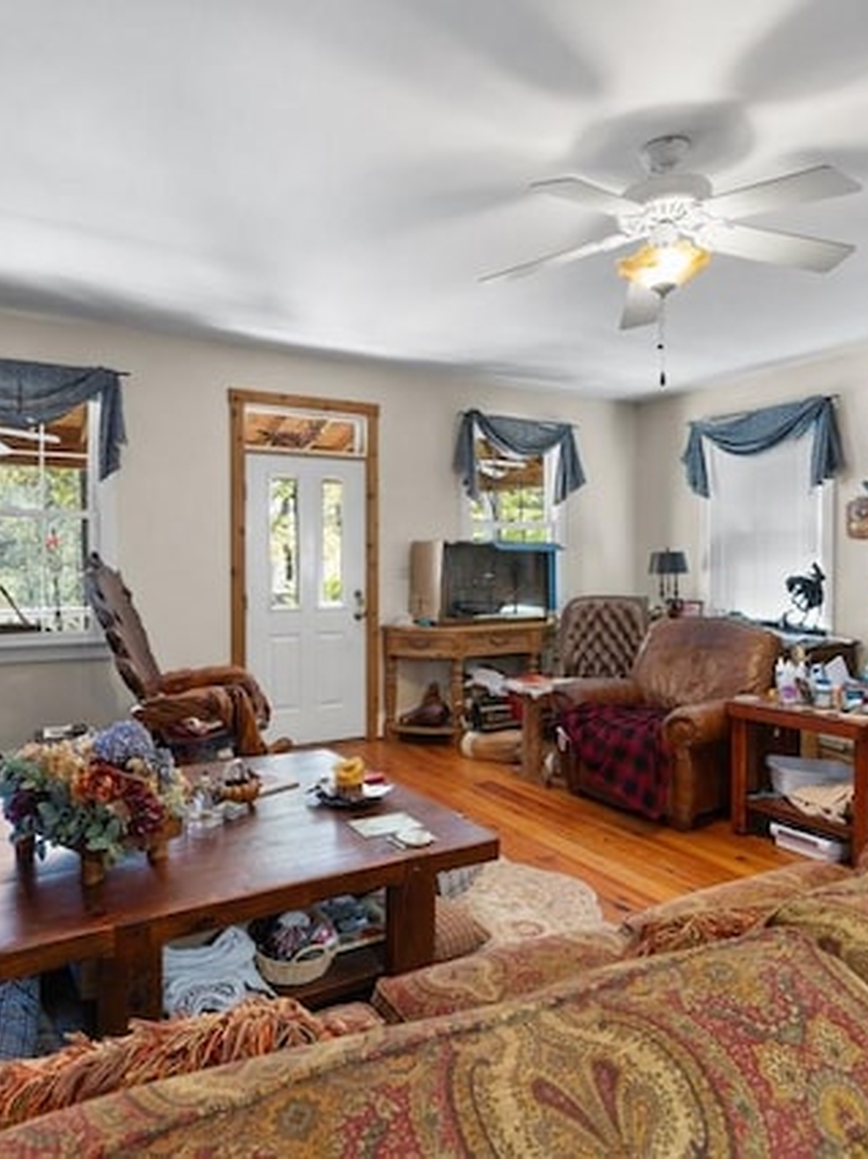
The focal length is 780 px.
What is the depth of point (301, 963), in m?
1.999
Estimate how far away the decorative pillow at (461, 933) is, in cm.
237.9
